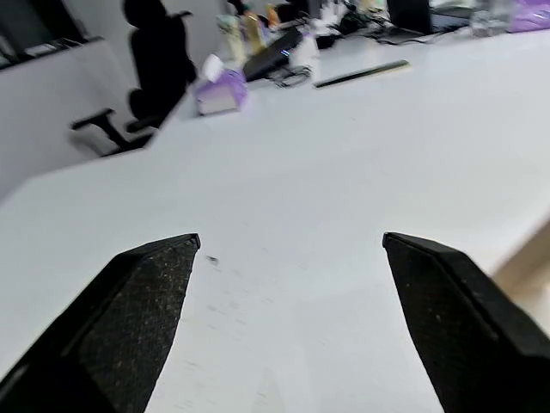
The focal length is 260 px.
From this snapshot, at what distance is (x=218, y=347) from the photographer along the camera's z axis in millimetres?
206

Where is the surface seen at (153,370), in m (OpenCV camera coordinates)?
(-0.034, 0.039, 0.069)

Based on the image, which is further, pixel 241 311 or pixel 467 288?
pixel 241 311

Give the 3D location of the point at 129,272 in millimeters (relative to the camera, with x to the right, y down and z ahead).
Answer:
(-37, 12, 64)

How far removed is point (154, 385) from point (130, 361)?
0.014 m

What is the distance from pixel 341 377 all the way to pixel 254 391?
0.059 m

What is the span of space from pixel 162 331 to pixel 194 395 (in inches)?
5.64

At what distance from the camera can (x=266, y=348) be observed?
0.647ft

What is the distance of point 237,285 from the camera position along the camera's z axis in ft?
0.818

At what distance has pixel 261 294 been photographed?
9.26 inches

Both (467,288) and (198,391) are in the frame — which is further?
(198,391)

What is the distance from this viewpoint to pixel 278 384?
177 mm

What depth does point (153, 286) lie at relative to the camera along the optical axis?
71 mm

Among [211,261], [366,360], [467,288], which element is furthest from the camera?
[211,261]

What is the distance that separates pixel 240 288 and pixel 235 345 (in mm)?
53

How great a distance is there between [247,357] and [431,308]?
0.163 meters

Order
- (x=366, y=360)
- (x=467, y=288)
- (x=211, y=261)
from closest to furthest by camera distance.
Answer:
(x=467, y=288)
(x=366, y=360)
(x=211, y=261)

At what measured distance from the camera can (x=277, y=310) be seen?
22.0 centimetres

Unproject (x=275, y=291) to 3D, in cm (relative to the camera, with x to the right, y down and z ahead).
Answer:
(-0.6, 6.2, 23.4)

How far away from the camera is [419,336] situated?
0.247 feet

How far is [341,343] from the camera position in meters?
0.188

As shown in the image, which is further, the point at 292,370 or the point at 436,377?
the point at 292,370

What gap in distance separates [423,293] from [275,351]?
0.491 ft
